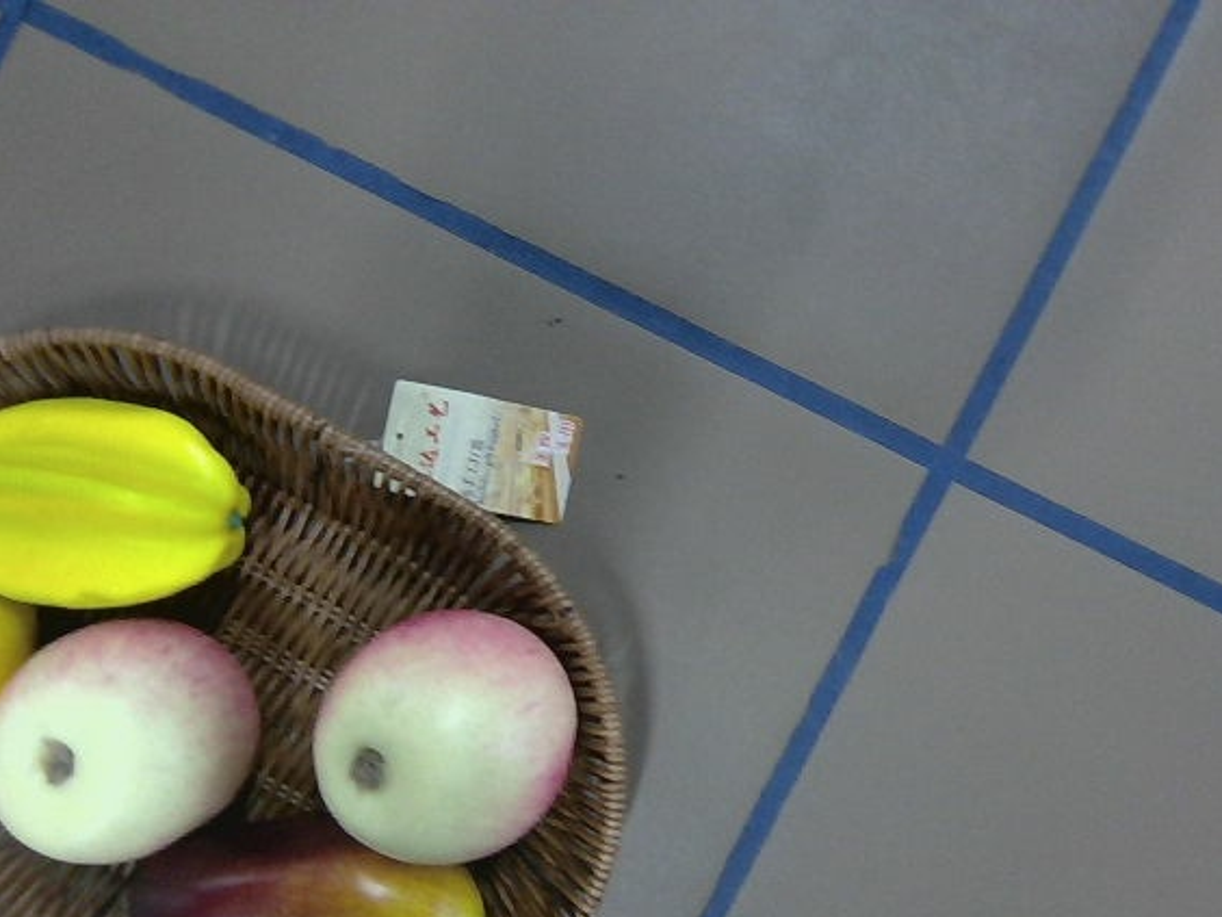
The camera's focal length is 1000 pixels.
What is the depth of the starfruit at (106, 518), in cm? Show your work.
Physical span ≈ 6.9 cm
Endpoints: (106, 402), (106, 605)
Span in the image = 605 − 402 = 203 px
Depth = focal length × physical span ÷ span in the image = 1000 × 6.9 ÷ 203 = 34.0 cm
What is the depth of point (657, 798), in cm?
39.2
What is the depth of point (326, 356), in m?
0.388
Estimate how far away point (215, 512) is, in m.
0.337
